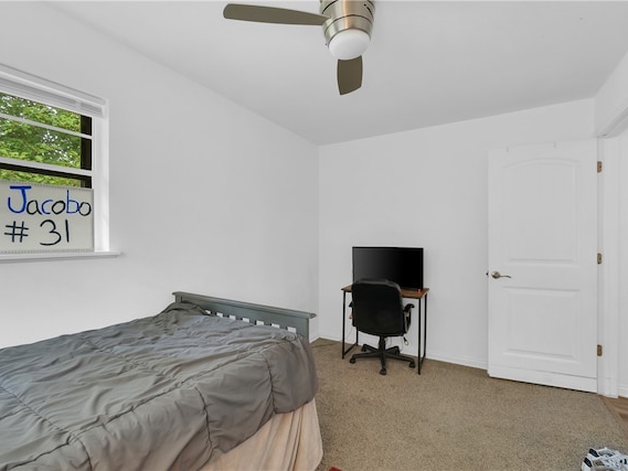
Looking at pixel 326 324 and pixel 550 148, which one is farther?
pixel 326 324

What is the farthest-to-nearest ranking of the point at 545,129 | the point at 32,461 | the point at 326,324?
the point at 326,324, the point at 545,129, the point at 32,461

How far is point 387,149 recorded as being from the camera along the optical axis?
365 cm

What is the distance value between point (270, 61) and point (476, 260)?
8.75 feet

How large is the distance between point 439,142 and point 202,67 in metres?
2.46

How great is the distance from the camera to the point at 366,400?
2.47 meters

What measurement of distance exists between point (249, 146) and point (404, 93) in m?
1.45

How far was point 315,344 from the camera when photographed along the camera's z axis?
379cm

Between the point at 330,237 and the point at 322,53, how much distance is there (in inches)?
91.6

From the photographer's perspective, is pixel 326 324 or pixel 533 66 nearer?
pixel 533 66

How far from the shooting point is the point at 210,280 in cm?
256

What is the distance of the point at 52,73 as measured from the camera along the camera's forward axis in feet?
5.37

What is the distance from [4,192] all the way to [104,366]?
102cm

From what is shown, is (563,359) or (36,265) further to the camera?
(563,359)

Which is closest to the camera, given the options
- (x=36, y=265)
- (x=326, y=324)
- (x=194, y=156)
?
(x=36, y=265)

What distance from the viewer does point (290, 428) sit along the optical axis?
61.8 inches

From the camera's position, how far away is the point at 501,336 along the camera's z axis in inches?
116

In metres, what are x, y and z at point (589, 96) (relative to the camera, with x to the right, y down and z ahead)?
(2.37, -1.19, 2.74)

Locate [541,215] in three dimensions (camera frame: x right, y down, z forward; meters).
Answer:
(2.03, -0.18, 2.83)

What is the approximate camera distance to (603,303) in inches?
105

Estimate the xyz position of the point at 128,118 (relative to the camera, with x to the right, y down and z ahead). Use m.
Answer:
(-1.20, -0.75, 1.97)

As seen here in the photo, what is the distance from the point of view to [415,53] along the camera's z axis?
2.06 metres

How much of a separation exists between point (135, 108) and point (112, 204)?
661mm
